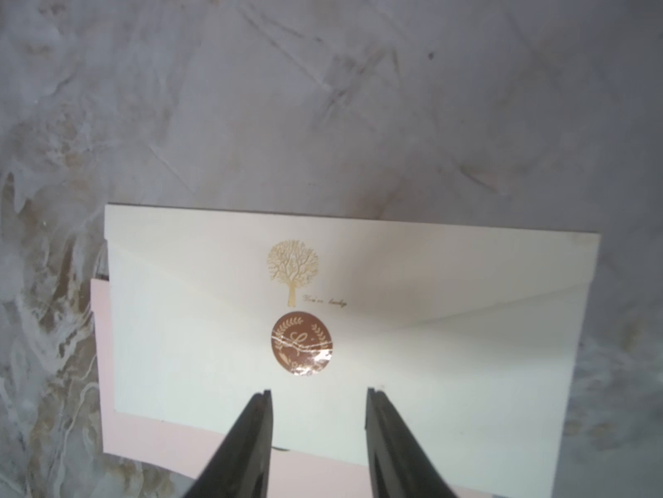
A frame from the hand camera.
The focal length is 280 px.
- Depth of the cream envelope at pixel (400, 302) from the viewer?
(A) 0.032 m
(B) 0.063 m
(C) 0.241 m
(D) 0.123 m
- D
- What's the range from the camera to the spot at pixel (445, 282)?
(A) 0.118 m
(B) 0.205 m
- A
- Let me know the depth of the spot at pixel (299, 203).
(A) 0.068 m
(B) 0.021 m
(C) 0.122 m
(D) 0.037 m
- C
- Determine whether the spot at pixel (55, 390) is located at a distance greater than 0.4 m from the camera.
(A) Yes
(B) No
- B
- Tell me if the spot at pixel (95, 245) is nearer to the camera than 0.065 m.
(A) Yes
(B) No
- B
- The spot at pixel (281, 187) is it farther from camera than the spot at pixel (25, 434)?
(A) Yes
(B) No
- B
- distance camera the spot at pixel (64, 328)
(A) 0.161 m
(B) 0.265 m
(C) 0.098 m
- A
